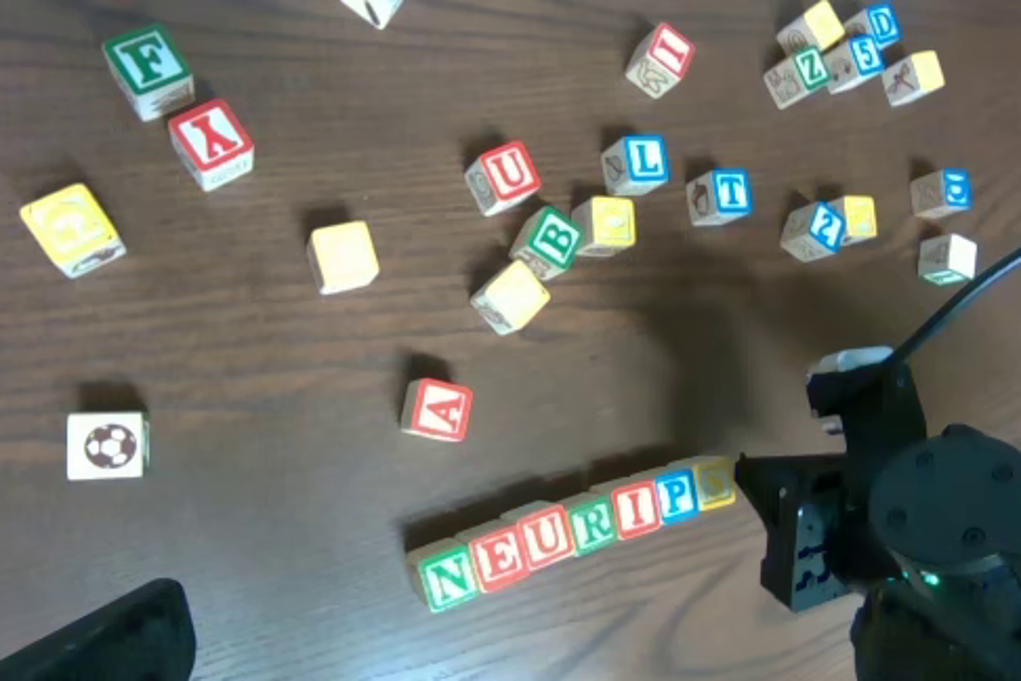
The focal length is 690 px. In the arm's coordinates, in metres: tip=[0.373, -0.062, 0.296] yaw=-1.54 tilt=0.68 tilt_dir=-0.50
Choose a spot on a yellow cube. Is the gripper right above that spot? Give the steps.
Yellow cube: pixel (72, 228)
Going straight down, the gripper lands at: (301, 500)
Error right in the picture: about -0.113 m
Error up in the picture: about 0.129 m
Picture right, in the arm's axes = (cos(yaw), sin(yaw)) = (cos(-1.54), sin(-1.54)) = (0.031, -1.000)
Picture up, in the arm's axes = (-sin(yaw), cos(yaw)) = (1.000, 0.031)
Move = error right * picture right + error up * picture up = -0.113 * (0.031, -1.000) + 0.129 * (1.000, 0.031) = (0.125, 0.117) m
Goal = tip + move = (0.373, -0.062) + (0.125, 0.117) = (0.498, 0.055) m
Length of the move = sqrt(0.125^2 + 0.117^2) = 0.171 m
Lined up (within 0.02 m)? 0.171 >= 0.02, so no
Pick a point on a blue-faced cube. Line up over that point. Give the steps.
Blue-faced cube: pixel (719, 196)
Going straight down, the gripper lands at: (301, 500)
Error right in the picture: about 0.256 m
Error up in the picture: about 0.202 m
Picture right, in the arm's axes = (cos(yaw), sin(yaw)) = (cos(-1.54), sin(-1.54)) = (0.031, -1.000)
Picture up, in the arm's axes = (-sin(yaw), cos(yaw)) = (1.000, 0.031)
Move = error right * picture right + error up * picture up = 0.256 * (0.031, -1.000) + 0.202 * (1.000, 0.031) = (0.210, -0.250) m
Goal = tip + move = (0.373, -0.062) + (0.210, -0.250) = (0.583, -0.312) m
Length of the move = sqrt(0.210^2 + (-0.250)^2) = 0.326 m
Already lined up (within 0.02 m)? 0.326 >= 0.02, so no
